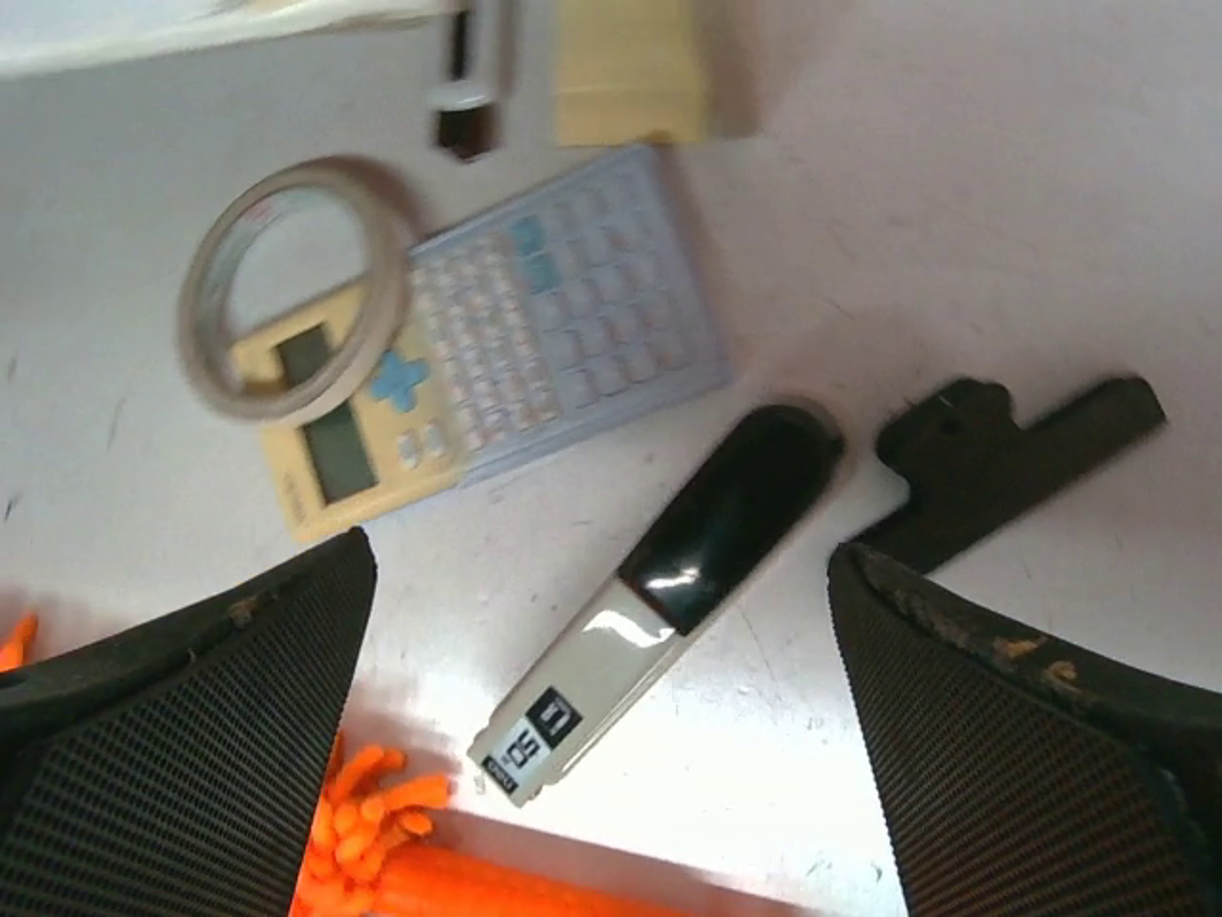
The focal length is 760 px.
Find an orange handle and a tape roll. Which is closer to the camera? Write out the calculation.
Orange handle: pixel (426, 879), depth: about 24.5 cm
Tape roll: pixel (294, 190), depth: about 27.1 cm
Comparison: 24.5 < 27.1
Answer: orange handle
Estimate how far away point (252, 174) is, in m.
0.280
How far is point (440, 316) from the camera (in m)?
0.246
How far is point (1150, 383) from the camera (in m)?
0.215
